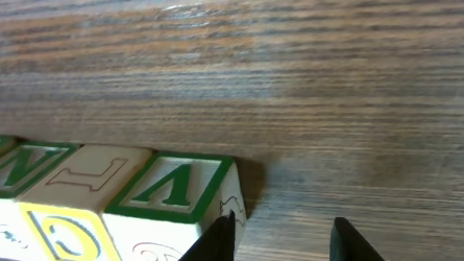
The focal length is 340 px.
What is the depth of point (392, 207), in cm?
10.6
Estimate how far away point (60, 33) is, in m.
0.10
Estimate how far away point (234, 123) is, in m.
0.10
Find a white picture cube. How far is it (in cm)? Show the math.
Location: (182, 192)
Opposite edges: (112, 236), (239, 183)
Apparent span = sqrt((239 - 112)^2 + (236 - 183)^2) = 138 px
Real span ≈ 3.9 cm
Depth = focal length * real span / apparent span = 340 * 3.9 / 138 = 9.6 cm
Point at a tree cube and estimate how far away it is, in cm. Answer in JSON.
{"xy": [64, 203], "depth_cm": 9.3}
